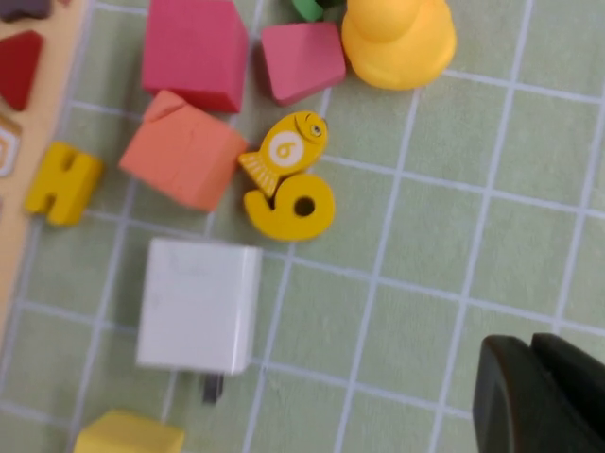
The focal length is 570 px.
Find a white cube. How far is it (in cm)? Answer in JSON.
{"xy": [198, 303], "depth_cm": 24.0}
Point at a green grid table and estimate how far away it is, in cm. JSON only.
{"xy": [453, 237], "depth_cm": 26.0}
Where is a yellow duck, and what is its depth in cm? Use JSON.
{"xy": [397, 39], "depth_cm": 23.5}
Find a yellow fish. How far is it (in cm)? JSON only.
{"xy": [283, 149], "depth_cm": 25.4}
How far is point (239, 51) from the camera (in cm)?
25.1
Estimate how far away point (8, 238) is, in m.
0.281
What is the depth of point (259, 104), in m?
0.268
